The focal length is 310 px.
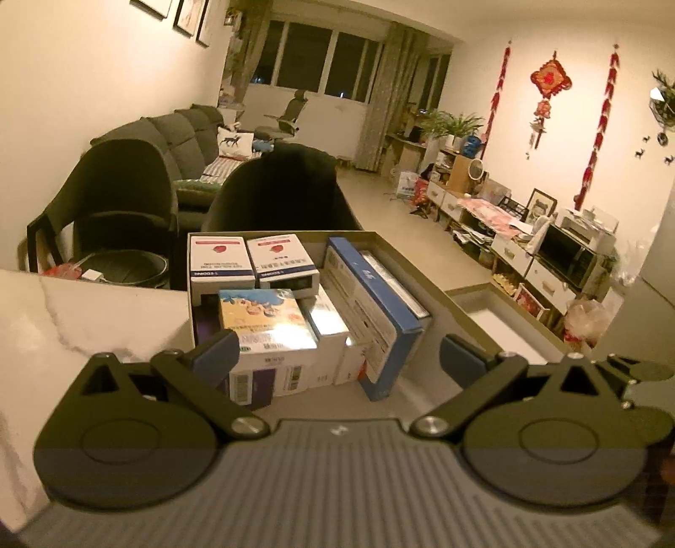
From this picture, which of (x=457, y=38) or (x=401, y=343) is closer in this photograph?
(x=401, y=343)

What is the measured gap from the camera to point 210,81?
105.68 inches

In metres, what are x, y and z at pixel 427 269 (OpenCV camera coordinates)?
(0.649, 0.061, 2.310)

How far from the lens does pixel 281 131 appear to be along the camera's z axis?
3910 mm

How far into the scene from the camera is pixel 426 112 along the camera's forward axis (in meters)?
4.031

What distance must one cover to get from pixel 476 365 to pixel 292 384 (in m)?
0.206

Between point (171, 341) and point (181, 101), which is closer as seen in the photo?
point (171, 341)

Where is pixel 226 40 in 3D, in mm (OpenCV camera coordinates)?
(-1282, -2483, 2700)

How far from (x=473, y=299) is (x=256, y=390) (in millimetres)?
388

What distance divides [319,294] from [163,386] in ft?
0.779

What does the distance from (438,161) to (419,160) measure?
0.888 metres

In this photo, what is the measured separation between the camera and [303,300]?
29.8cm

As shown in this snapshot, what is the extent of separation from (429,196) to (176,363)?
354.1 centimetres

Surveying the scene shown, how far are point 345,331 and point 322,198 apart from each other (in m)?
0.642

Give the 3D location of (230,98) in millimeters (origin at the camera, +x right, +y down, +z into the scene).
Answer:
(-1482, -2191, 3636)

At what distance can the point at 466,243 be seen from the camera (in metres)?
2.792

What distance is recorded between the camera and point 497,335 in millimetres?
448

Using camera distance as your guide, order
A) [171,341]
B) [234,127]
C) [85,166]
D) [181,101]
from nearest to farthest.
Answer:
[171,341]
[85,166]
[181,101]
[234,127]

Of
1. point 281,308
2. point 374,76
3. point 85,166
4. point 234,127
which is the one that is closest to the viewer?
point 281,308

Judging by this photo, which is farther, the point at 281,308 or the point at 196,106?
the point at 196,106

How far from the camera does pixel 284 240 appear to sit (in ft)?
1.104

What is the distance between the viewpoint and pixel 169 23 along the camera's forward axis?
1232 mm

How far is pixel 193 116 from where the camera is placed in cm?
201.9
